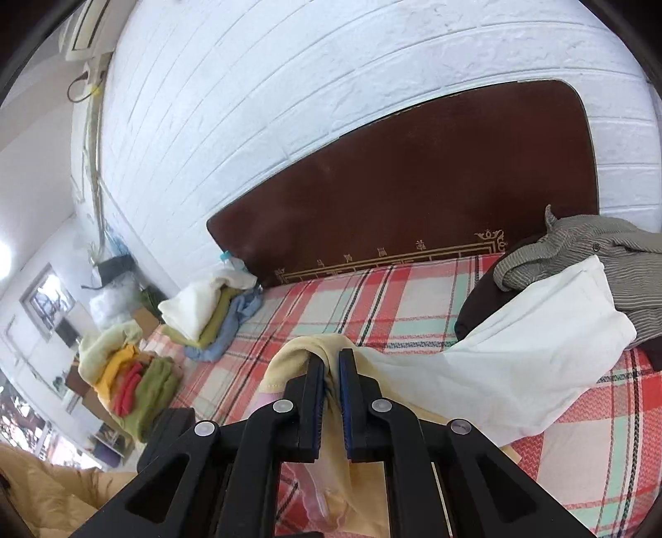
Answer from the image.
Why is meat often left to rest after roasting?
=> So it keeps its juices
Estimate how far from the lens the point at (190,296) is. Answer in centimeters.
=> 53 centimeters
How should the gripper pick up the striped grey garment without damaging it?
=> Pinch a fold and lift gently
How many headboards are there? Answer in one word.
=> One
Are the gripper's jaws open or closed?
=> Nearly closed
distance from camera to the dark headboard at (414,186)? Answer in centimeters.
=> 37 centimeters
